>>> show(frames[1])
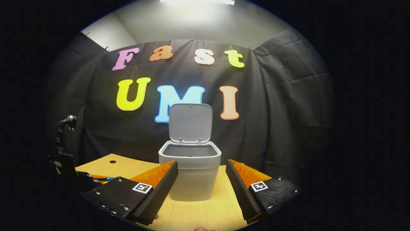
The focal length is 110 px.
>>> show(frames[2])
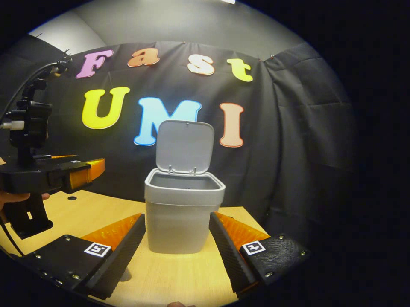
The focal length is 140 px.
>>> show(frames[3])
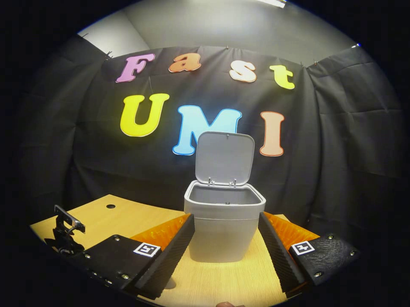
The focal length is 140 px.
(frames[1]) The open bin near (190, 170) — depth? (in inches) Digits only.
10.5

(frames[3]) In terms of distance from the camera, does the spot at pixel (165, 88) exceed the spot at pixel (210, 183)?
yes

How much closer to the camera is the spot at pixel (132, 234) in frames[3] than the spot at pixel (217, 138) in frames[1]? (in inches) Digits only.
14.6

